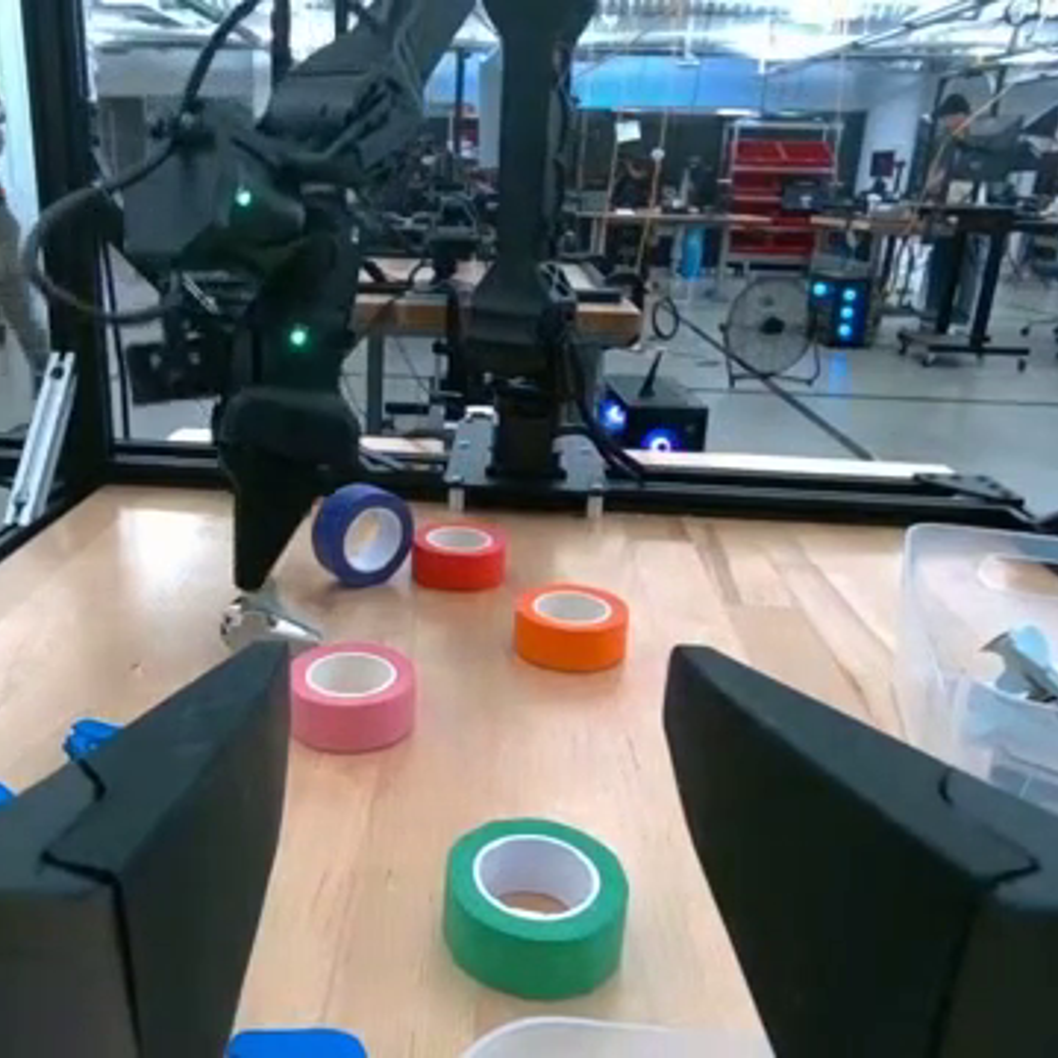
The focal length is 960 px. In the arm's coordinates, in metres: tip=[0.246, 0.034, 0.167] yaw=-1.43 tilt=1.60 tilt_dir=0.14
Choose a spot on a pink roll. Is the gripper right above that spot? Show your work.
Pink roll: at (351, 677)
Going straight down, the gripper lands: below the image
Gap right in the image ≈ -0.034 m
Gap up in the image ≈ 0.315 m
Image right, in the arm's axes = (cos(yaw), sin(yaw)) = (cos(-1.43), sin(-1.43)) = (0.140, -0.990)
Image up, in the arm's axes = (-sin(yaw), cos(yaw)) = (0.990, 0.140)
Move = gap right × image right + gap up × image up = -0.034 × (0.140, -0.990) + 0.315 × (0.990, 0.140) = (0.307, 0.078) m
New position = tip + move = (0.246, 0.034) + (0.307, 0.078) = (0.553, 0.112) m
Length of the move = √(0.307² + 0.078²) = 0.317 m
Lined up (within 0.02 m)? 0.317 ≥ 0.02, so no
